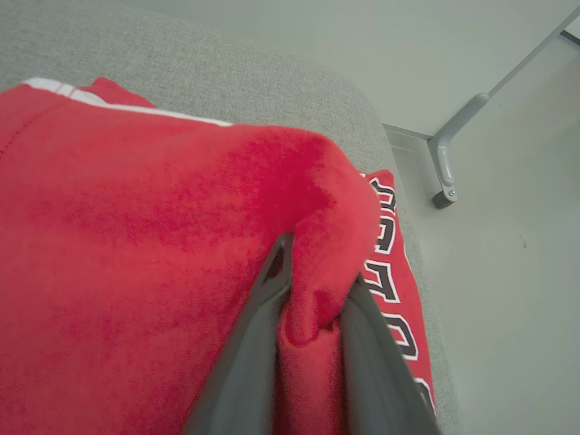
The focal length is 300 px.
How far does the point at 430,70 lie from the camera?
66.9 centimetres

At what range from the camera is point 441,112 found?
793 millimetres

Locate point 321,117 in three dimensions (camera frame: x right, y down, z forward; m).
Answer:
(0.029, -0.091, 0.269)

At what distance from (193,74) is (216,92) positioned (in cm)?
2.3

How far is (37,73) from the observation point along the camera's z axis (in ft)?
0.60

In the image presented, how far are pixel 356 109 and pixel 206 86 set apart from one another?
0.15 metres

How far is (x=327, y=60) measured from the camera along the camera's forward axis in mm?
622

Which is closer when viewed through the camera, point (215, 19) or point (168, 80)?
point (168, 80)

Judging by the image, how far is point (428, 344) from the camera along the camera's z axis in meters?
0.19

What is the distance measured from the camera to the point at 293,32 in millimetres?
569

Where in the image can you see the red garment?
[92, 254]

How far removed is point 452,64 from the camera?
0.66 meters

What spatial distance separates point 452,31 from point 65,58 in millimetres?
682

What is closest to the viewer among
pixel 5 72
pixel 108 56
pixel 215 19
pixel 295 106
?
pixel 5 72

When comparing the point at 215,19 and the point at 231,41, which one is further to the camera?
the point at 215,19

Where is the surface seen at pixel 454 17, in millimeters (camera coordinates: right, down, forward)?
(324, -395, 563)

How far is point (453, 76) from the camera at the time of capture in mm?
690

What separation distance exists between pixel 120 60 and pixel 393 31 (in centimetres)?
55.8
